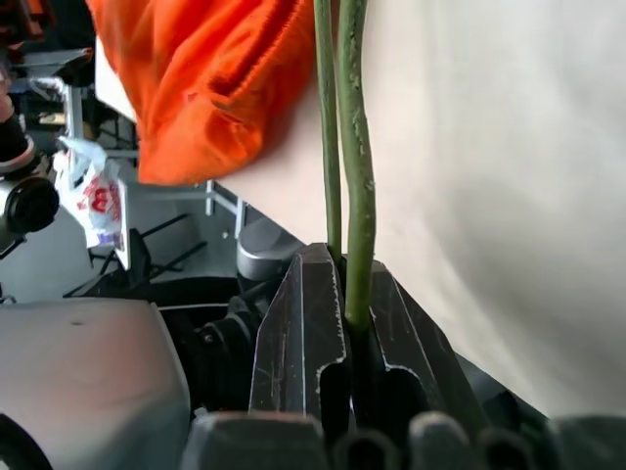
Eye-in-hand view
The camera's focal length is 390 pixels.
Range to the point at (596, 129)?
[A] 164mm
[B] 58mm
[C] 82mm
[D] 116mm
[C]
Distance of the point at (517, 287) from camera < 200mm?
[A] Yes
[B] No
[A]
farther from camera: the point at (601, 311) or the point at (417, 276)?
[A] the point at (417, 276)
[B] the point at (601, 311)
[A]
